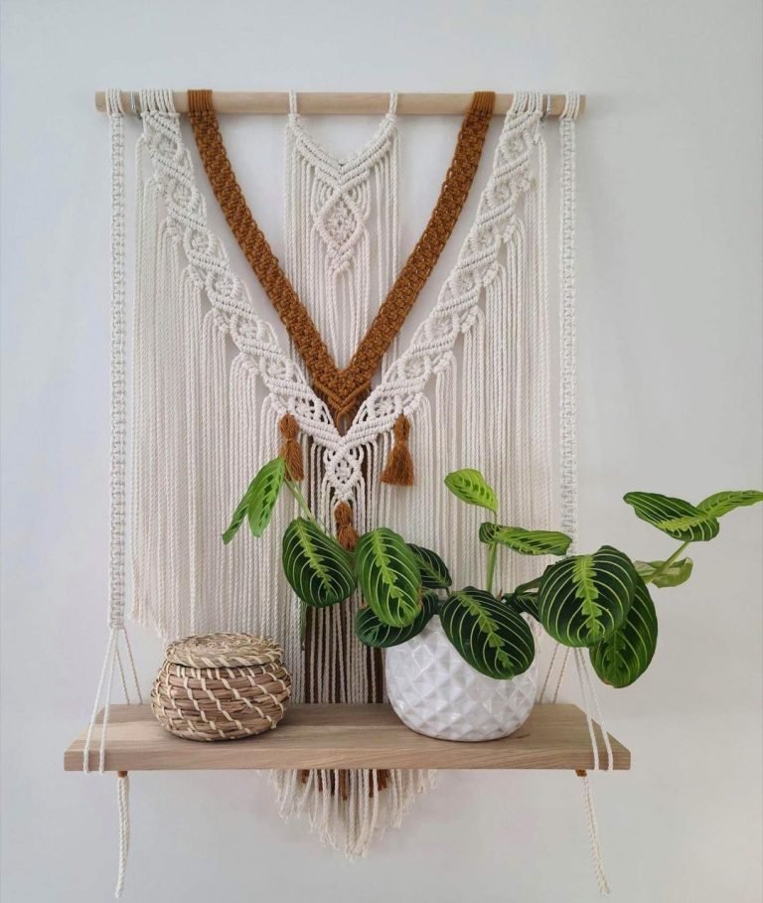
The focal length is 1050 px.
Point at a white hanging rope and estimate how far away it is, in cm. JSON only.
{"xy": [567, 456], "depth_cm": 103.0}
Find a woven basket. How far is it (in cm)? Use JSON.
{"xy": [221, 686], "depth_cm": 91.1}
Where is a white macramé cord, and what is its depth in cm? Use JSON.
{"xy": [118, 471], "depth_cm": 101.3}
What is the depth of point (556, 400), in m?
1.07
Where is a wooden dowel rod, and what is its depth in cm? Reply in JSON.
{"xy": [338, 103], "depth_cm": 103.7}
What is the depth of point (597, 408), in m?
1.07
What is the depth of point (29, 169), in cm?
105.9
